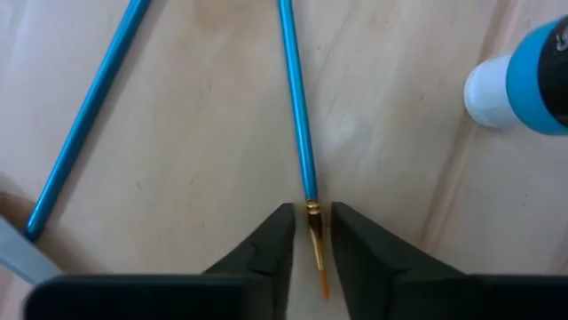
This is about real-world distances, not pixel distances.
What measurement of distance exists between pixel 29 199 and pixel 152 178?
0.138ft

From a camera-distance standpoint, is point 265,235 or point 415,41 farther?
point 415,41

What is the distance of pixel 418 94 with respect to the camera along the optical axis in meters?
0.100

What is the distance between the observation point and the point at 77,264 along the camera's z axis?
0.328ft

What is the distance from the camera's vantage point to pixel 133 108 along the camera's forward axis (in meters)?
0.096

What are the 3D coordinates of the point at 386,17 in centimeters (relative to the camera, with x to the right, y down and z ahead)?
(3.4, -4.9, 9.6)

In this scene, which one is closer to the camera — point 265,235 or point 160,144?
point 265,235

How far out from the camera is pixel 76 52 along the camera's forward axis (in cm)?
9.3

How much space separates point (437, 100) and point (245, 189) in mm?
74

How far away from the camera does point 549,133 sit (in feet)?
0.245

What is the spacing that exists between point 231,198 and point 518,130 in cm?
10.5

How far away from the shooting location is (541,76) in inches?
2.64

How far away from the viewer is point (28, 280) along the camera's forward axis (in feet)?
0.324

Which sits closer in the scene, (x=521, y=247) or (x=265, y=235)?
(x=265, y=235)

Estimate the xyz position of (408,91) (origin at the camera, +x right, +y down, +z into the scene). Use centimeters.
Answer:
(4.2, -2.5, 9.9)

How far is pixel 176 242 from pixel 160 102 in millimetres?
48

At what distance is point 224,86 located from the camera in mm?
96
